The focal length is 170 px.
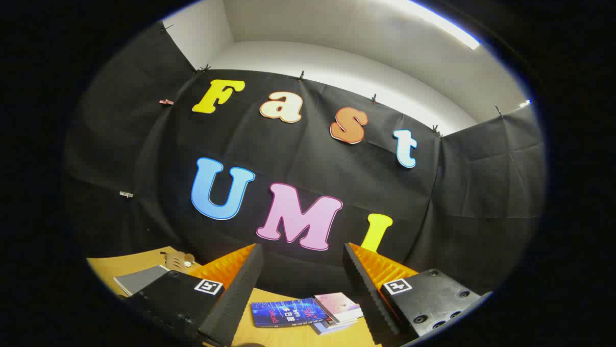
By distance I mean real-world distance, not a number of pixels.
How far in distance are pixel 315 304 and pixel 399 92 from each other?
5.593ft

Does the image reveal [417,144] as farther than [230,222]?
Yes

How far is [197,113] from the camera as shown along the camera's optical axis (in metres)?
0.817

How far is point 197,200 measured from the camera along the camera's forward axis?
71.3cm

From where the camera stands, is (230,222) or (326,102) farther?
(326,102)

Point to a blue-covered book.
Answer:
(287, 313)

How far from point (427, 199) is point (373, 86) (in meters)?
1.026

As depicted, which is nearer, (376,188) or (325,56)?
(376,188)

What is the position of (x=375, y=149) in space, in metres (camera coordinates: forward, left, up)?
(0.869, -0.373, 0.152)

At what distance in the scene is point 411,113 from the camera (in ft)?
3.460

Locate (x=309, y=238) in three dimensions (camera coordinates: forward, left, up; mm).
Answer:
(736, -5, -350)

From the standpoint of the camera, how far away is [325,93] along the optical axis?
92.0 cm

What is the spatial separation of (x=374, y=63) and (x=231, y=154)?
5.250ft

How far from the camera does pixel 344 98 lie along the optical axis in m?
0.928

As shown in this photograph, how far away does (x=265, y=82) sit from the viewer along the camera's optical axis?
0.902 meters

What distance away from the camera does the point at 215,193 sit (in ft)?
2.405

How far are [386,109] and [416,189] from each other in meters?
0.616

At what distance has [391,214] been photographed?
0.797m

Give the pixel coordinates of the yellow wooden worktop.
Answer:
(292,342)

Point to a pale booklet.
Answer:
(339,308)
